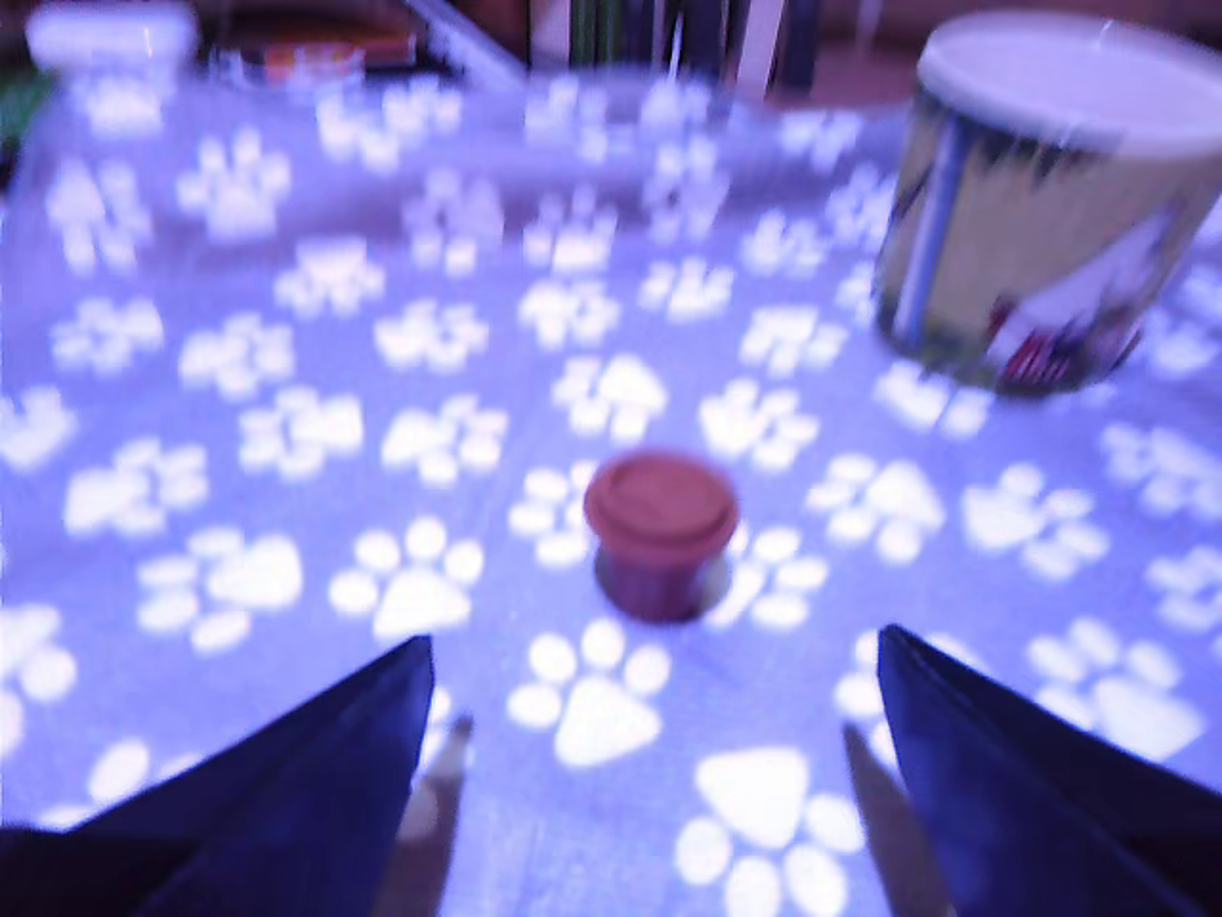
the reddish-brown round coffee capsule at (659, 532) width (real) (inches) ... 1.1
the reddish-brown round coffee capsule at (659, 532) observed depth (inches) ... 6.4
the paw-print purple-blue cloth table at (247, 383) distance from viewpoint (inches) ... 9.4
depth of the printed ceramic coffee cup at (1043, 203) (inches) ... 8.1
